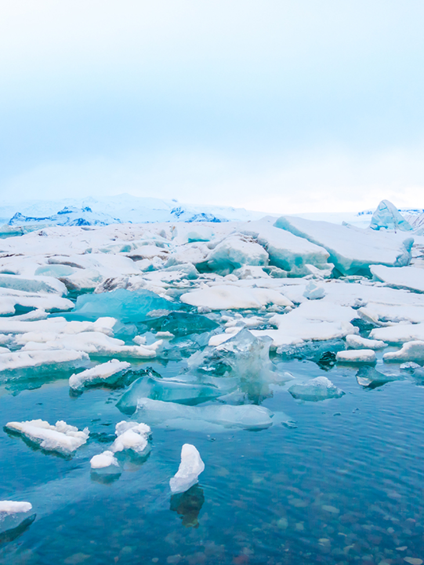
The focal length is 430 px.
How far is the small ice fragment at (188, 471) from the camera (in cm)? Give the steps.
Edges: (192, 444), (174, 493)
Physical size ≈ 20.3 cm
Size in the image = √((192 − 174)² + (493 − 444)²) = 52 px
Depth = focal length × physical size / size in the image = 430 × 20.3 / 52 = 167.9 cm
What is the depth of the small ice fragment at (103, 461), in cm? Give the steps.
Edges: (89, 462), (118, 462)
Physical size ≈ 11.8 cm
Size in the image = 118 − 89 = 29 px
Depth = focal length × physical size / size in the image = 430 × 11.8 / 29 = 175.0 cm
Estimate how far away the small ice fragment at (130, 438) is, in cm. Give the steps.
Edges: (115, 433), (151, 433)
Physical size ≈ 15.9 cm
Size in the image = 151 − 115 = 36 px
Depth = focal length × physical size / size in the image = 430 × 15.9 / 36 = 189.9 cm
